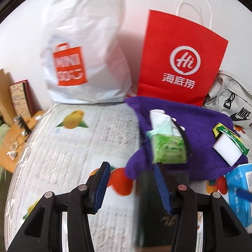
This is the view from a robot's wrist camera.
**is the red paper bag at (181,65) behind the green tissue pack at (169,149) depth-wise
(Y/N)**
Y

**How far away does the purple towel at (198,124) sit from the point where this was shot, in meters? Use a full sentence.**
The estimated depth of the purple towel at (198,124) from the camera is 0.314 m.

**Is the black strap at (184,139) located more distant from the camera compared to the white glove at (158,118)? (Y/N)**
N

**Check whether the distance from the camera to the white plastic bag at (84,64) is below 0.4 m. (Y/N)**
Y

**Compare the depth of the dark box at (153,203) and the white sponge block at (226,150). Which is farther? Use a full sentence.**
When the dark box at (153,203) and the white sponge block at (226,150) are compared by camera distance, the farther is the white sponge block.

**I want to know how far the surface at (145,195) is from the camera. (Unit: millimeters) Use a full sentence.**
The surface at (145,195) has a depth from the camera of 133 mm.

